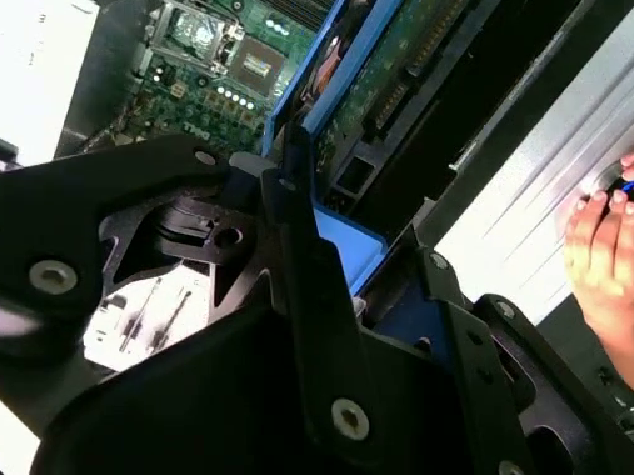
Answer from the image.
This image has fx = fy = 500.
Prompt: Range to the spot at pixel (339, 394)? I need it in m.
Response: Somewhere near 0.070m.

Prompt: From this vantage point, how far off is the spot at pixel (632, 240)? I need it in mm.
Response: Depth: 480mm.

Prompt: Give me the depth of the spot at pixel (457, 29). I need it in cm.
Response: It's about 11.2cm away.

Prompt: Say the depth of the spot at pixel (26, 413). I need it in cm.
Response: The depth is 6.2cm.

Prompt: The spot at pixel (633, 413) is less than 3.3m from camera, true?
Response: Yes

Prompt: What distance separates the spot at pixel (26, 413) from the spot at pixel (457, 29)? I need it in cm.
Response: Just about 11.0cm.

